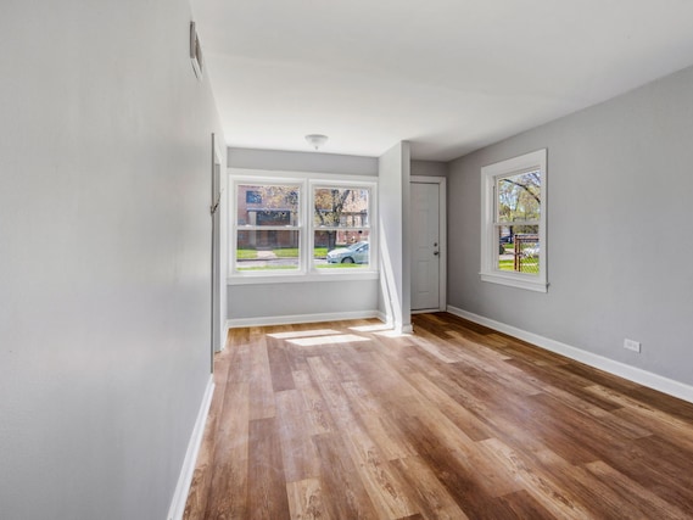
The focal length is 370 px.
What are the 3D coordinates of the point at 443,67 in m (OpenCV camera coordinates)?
(0.71, -1.40, 2.65)

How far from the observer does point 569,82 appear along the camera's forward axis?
2869 millimetres

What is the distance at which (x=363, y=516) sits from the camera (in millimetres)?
1598

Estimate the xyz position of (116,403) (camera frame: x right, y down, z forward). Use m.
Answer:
(-0.56, 0.35, 0.92)

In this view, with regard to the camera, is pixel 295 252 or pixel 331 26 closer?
pixel 331 26

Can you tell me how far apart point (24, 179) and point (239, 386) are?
2.75 m

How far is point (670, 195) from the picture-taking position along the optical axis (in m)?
2.72

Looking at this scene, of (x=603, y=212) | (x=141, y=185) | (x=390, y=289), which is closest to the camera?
(x=141, y=185)

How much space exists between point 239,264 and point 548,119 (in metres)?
4.06

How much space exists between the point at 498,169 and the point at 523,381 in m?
2.71

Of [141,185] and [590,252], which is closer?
[141,185]

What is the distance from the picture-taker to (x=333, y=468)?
194cm

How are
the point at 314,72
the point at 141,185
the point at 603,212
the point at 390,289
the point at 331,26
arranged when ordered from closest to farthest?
the point at 141,185, the point at 331,26, the point at 314,72, the point at 603,212, the point at 390,289

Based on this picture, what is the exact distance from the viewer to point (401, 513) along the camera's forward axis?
1612mm

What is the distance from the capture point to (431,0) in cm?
192

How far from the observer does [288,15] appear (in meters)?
2.08

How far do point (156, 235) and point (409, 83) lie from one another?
2.39 metres

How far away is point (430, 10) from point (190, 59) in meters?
1.32

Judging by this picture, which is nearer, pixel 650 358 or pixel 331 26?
pixel 331 26

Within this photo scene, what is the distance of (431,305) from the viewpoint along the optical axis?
5852 mm

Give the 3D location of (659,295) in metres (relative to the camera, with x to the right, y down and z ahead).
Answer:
(2.48, 0.28, 2.81)

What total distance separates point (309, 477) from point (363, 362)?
1.73 m

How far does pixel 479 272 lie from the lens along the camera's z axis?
5025 millimetres
